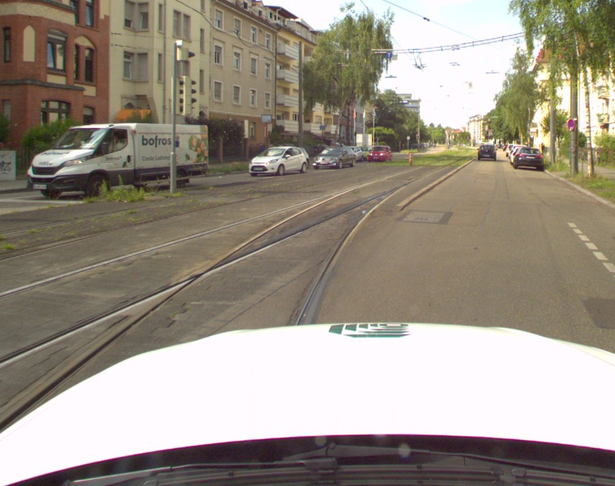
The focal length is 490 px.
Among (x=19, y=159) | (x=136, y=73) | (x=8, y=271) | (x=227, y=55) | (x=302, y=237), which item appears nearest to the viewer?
(x=8, y=271)

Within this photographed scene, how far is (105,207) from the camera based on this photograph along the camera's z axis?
11.9 meters

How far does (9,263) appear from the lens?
21.9ft

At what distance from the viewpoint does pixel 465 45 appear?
941 inches

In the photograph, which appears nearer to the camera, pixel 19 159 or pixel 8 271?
pixel 8 271

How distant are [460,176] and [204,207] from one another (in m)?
14.0

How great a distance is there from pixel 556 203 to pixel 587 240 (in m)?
5.11

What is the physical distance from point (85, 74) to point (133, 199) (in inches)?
874

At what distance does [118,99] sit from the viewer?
32.3 meters

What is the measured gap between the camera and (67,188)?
14.1m

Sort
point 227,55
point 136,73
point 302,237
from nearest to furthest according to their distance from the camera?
point 302,237
point 136,73
point 227,55

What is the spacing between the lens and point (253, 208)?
37.0ft

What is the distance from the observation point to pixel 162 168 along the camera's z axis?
16.8 m

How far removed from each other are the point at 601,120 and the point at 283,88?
38.9 metres

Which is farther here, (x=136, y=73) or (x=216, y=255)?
(x=136, y=73)

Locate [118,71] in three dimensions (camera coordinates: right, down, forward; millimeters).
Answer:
(-12327, -11138, 31941)

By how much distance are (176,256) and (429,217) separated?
17.5 ft

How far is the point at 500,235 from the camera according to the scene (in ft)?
26.8

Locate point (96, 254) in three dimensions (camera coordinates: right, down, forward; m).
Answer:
(-2.78, 0.09, 7.06)

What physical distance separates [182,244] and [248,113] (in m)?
42.4

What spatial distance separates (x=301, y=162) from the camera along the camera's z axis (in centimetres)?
2583

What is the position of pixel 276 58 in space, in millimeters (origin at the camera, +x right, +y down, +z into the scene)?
(-3415, -20272, 52509)

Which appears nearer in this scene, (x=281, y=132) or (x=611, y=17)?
(x=611, y=17)
